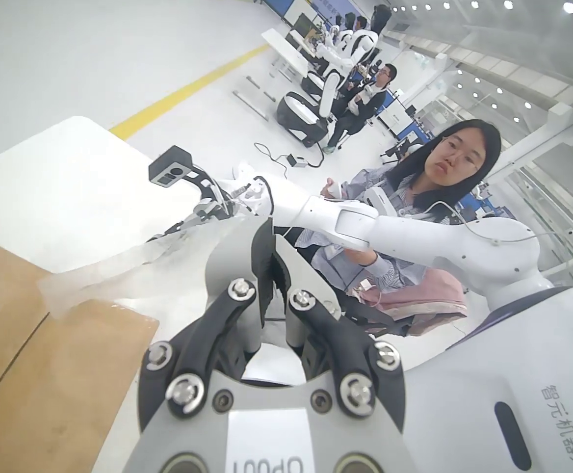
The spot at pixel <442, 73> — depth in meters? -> about 5.9 m
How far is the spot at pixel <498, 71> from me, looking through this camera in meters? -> about 5.0 m
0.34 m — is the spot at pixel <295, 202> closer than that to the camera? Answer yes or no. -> no
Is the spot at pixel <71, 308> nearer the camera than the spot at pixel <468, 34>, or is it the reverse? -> the spot at pixel <71, 308>
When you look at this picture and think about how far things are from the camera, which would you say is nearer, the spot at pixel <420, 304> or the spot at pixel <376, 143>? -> the spot at pixel <420, 304>
